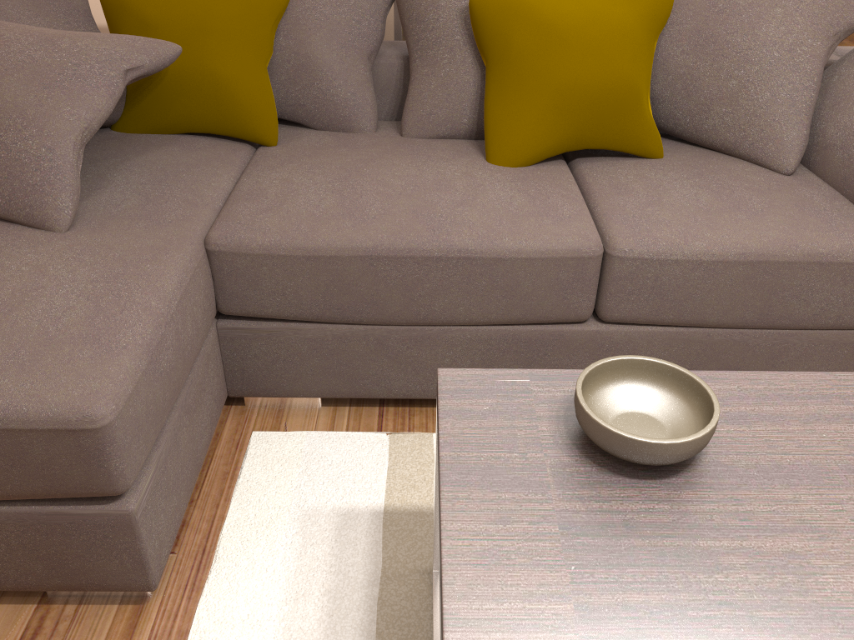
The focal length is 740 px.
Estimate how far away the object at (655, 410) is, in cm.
117.9
